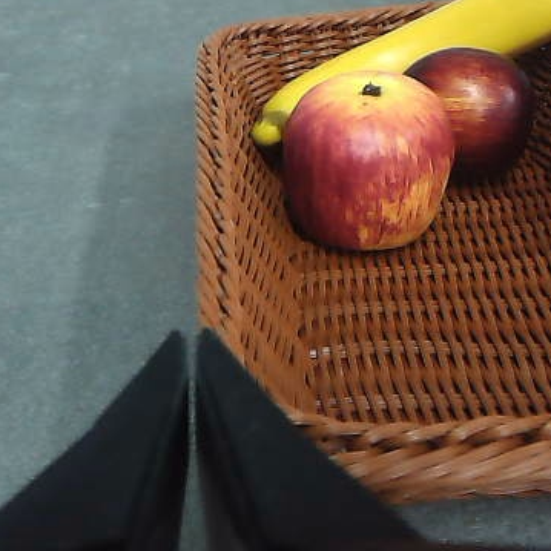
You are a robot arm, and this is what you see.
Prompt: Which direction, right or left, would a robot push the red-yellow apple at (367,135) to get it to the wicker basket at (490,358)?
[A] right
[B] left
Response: [A] right

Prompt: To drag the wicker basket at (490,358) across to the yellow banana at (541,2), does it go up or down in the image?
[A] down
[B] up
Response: [B] up

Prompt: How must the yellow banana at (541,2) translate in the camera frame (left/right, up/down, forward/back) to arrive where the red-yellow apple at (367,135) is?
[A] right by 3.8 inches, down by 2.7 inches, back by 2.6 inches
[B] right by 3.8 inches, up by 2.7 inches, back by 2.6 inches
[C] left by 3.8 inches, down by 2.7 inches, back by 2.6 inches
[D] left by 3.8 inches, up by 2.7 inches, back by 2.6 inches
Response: [C] left by 3.8 inches, down by 2.7 inches, back by 2.6 inches

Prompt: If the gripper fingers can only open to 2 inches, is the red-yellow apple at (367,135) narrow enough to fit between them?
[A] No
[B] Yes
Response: [A] No

